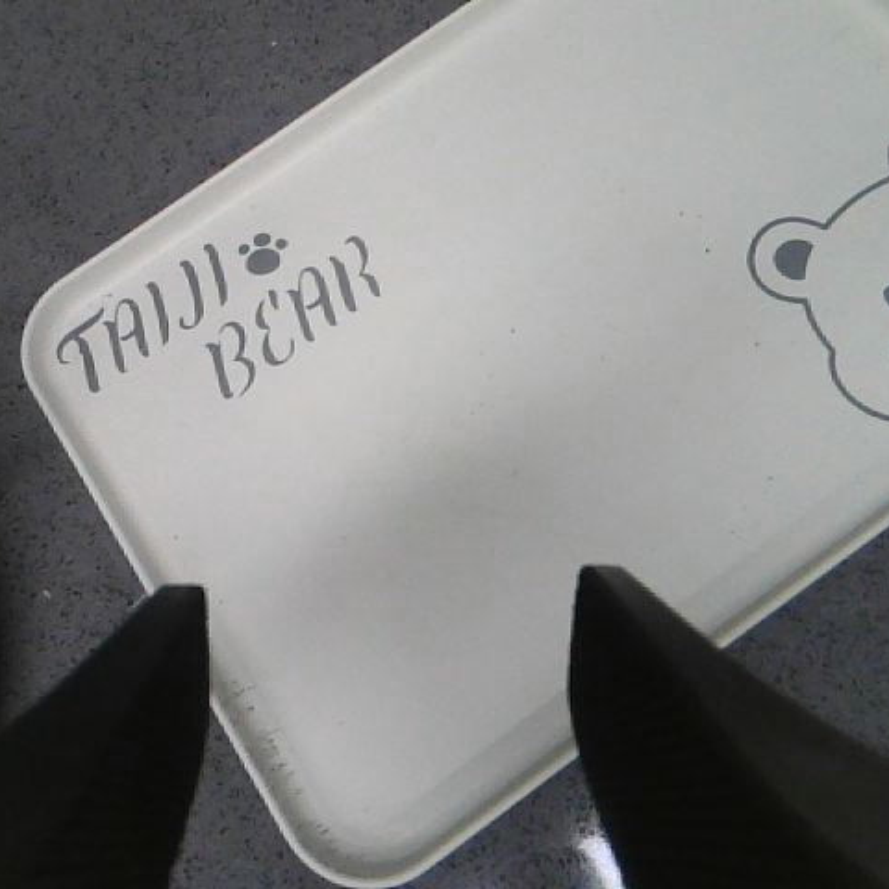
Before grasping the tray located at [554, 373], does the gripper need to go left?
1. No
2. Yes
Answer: 1
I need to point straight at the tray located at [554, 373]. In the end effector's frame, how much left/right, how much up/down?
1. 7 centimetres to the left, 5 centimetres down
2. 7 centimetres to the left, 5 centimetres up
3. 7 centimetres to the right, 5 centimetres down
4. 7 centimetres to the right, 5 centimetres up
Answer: 3
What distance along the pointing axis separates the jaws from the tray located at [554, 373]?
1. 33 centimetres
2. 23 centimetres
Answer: 2
